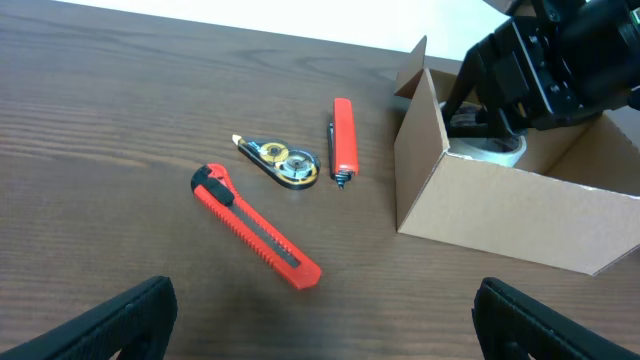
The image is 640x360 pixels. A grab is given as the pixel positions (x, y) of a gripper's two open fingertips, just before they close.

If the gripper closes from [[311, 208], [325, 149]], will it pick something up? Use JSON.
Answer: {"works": false, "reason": "slips"}

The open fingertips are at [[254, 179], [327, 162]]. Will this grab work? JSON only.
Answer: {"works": false, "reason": "blocked"}

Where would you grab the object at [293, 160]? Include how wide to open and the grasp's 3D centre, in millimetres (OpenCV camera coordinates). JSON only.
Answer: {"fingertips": [[274, 196], [291, 143]], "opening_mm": 79, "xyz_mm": [-40, -13, 325]}

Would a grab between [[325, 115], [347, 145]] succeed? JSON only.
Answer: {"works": false, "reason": "finger_hits_object"}

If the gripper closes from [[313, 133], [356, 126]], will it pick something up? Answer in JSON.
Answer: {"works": true}

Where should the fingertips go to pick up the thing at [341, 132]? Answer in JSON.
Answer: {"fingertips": [[319, 146], [358, 150]]}

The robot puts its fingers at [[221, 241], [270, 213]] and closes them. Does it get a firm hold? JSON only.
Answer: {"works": true}

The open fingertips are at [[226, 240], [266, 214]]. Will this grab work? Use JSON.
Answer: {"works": true}

